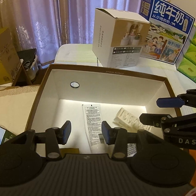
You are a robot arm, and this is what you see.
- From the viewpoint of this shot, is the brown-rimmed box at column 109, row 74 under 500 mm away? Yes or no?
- yes
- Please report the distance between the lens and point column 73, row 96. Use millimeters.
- roughly 270 mm
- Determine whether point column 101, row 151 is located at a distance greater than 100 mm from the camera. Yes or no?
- yes
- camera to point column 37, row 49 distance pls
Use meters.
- roughly 1.216 m
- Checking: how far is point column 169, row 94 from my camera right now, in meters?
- roughly 0.198 m
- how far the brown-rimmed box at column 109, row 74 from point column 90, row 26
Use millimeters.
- roughly 1167 mm
